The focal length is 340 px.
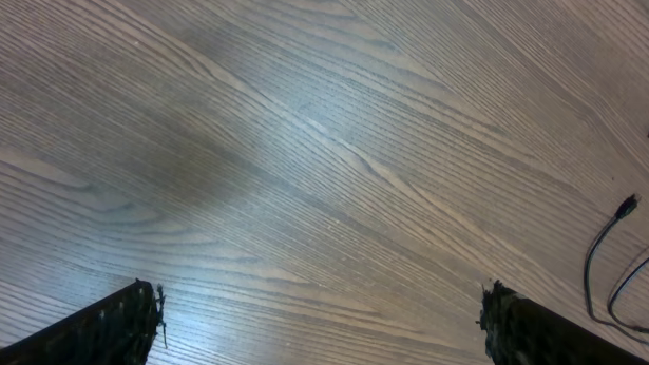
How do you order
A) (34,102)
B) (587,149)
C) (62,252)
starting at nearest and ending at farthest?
(34,102) → (62,252) → (587,149)

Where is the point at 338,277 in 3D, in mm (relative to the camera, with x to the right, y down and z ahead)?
(17, 116, 417)

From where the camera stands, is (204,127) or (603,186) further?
(603,186)

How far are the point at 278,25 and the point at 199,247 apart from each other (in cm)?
24.6

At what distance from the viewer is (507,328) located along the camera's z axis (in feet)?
0.287

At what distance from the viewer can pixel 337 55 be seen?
0.368 meters

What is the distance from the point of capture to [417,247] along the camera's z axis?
43.8 centimetres

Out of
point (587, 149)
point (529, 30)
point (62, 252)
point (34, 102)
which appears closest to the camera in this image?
point (34, 102)

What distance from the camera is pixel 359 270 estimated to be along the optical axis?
42.3cm

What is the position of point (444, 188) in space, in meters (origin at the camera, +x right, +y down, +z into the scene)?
(0.152, 0.007, 0.433)

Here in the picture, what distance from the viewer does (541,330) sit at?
0.074 meters

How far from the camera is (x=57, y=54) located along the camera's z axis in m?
0.305

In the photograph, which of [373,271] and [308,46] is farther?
[373,271]

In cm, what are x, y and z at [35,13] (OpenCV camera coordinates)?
(-25.1, -14.7, 29.5)

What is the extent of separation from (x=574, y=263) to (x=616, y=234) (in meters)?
0.088

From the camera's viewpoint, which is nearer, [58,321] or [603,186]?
[58,321]

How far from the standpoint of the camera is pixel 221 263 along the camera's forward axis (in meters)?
0.377

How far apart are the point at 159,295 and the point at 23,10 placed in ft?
0.956

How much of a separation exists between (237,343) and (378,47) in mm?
374

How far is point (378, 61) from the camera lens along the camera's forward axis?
1.251ft

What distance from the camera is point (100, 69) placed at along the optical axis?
1.033ft

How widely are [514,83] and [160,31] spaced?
0.412m

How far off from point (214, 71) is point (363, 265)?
277mm
